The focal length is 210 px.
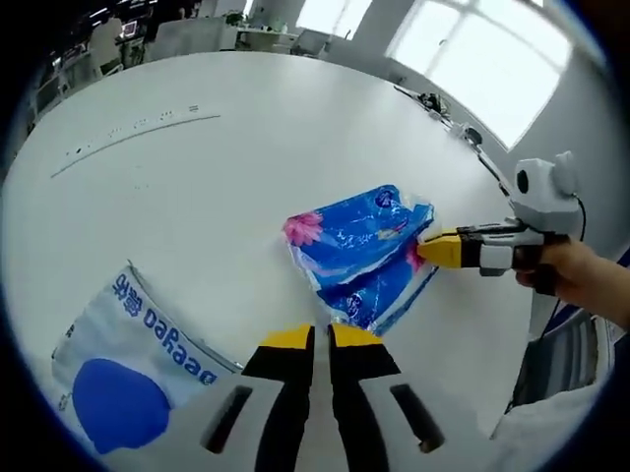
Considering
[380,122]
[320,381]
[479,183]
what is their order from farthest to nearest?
[479,183] → [380,122] → [320,381]

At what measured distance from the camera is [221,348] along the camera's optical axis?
103 mm

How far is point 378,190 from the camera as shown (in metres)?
0.204

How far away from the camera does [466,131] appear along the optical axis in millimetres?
857

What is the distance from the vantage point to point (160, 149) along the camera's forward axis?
0.163 metres

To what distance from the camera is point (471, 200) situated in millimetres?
361

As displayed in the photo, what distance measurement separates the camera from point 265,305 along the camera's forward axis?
128 millimetres

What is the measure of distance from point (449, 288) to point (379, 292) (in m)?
0.105

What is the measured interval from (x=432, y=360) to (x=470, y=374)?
70 mm

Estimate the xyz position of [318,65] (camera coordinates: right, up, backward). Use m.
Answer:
(-0.013, 0.661, -0.618)

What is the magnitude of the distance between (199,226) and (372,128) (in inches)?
13.70

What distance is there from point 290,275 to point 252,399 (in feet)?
0.333

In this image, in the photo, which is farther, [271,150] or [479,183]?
[479,183]

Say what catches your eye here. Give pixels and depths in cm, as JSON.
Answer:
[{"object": "blue tissue pack", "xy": [359, 251], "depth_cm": 15.7}, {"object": "white table", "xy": [246, 147], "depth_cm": 20.5}]

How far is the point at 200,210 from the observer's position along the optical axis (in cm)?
14.7

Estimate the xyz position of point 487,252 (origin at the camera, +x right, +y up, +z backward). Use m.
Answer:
(0.144, -0.016, -0.138)

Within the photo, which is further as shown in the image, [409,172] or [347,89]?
[347,89]

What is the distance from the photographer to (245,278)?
133 mm
